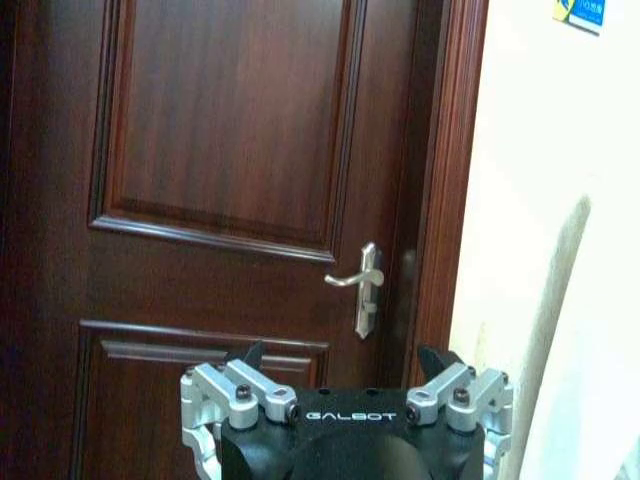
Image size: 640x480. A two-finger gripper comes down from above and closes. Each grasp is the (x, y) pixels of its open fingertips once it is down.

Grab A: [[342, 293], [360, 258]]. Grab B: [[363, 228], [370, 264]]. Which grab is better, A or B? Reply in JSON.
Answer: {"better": "A", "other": "finger_hits_object"}

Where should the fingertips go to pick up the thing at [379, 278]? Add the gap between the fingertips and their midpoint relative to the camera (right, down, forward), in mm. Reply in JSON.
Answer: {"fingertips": [[350, 264], [350, 288]], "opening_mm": 36, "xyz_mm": [46, 49, 634]}

